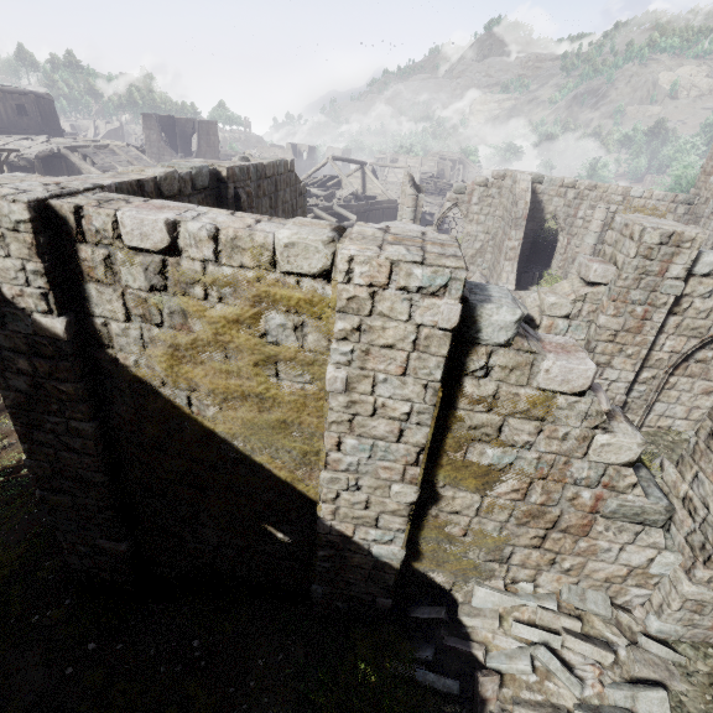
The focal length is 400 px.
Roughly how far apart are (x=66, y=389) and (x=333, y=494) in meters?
3.92

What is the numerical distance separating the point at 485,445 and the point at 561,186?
2041cm

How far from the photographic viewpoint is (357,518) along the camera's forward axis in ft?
19.1

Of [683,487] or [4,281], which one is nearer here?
[4,281]

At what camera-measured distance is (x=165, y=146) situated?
4502cm

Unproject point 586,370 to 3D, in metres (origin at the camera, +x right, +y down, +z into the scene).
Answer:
(2.65, 0.16, 4.52)

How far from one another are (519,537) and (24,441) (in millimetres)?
7653

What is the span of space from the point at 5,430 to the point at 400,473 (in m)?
13.8

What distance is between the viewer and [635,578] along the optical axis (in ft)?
20.3

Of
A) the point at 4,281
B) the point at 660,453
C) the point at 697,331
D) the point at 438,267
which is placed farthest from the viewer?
the point at 660,453

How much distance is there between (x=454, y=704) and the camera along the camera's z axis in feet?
19.2

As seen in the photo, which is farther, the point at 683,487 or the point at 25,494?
the point at 25,494

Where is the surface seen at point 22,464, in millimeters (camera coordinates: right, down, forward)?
(-9293, 3015, 11304)

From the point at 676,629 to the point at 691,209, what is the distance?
73.1 feet

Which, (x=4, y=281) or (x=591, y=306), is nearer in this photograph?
(x=4, y=281)

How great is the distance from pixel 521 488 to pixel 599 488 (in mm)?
1014

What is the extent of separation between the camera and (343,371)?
4.57 m

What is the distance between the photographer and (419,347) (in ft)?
14.2

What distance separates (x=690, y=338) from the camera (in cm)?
924

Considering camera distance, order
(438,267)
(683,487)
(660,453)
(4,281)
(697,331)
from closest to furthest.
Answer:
(438,267)
(4,281)
(683,487)
(697,331)
(660,453)

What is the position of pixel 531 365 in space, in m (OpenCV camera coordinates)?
(2.06, 0.11, 4.62)

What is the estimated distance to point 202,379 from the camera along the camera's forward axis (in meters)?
5.34

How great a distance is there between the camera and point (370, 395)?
15.5ft
